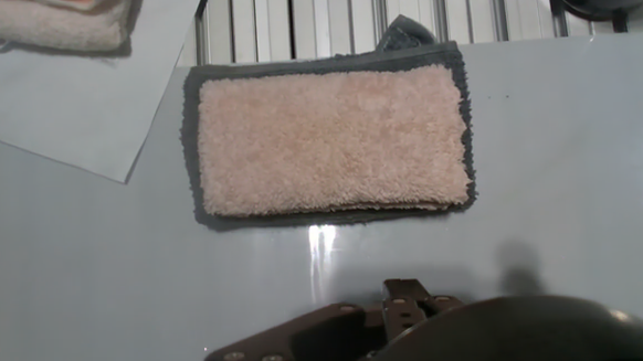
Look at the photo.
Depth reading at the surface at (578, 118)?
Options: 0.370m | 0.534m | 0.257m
0.370m
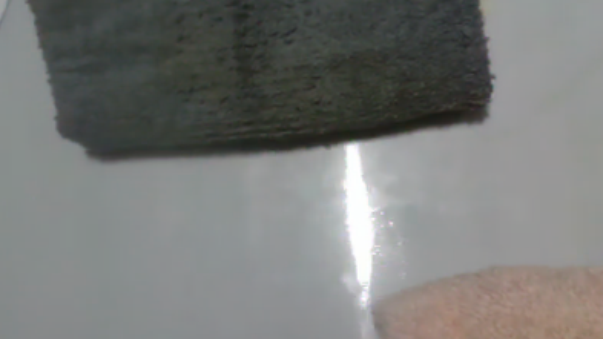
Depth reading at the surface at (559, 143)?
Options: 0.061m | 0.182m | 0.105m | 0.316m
0.316m
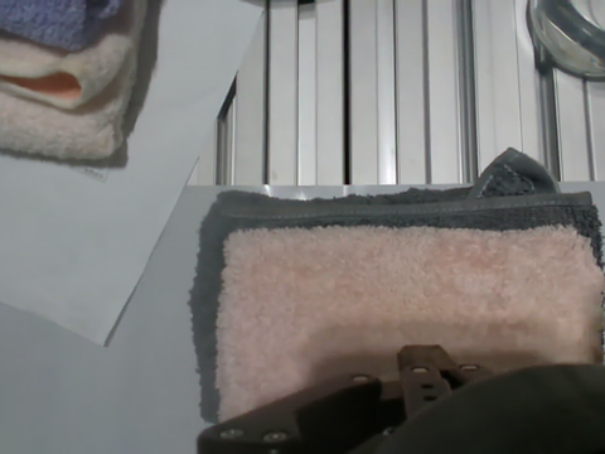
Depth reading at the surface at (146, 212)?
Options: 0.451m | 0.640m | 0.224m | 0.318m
0.318m
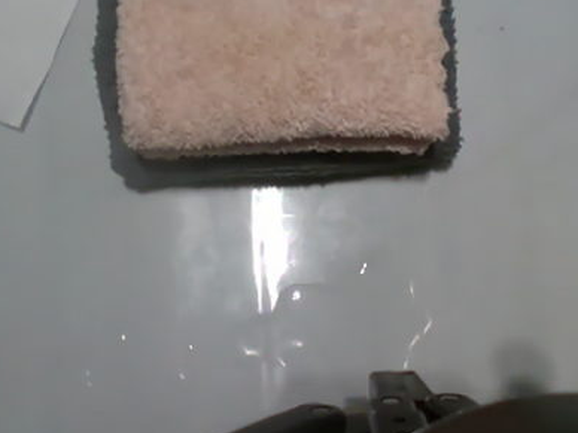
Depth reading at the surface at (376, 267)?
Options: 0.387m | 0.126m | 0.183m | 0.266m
0.387m
